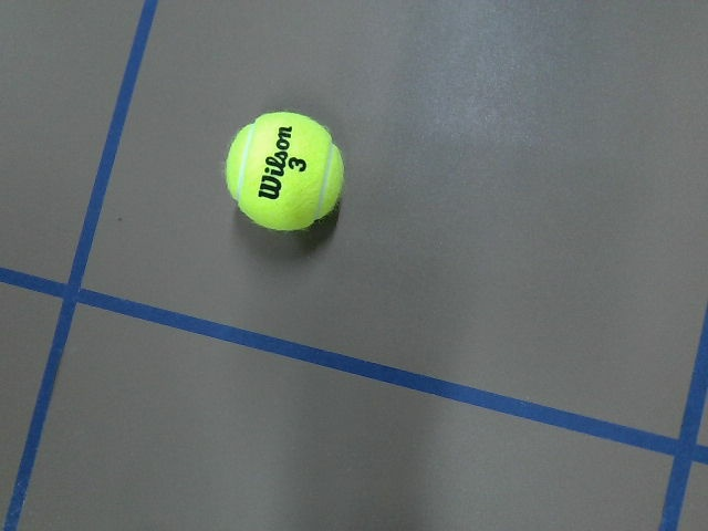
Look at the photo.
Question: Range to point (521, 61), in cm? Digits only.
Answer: 32.7

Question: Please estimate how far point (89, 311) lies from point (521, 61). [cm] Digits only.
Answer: 33.4

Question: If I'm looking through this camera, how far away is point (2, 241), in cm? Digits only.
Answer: 36.3

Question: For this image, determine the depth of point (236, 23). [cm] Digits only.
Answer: 35.3

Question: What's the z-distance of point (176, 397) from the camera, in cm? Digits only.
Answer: 34.0

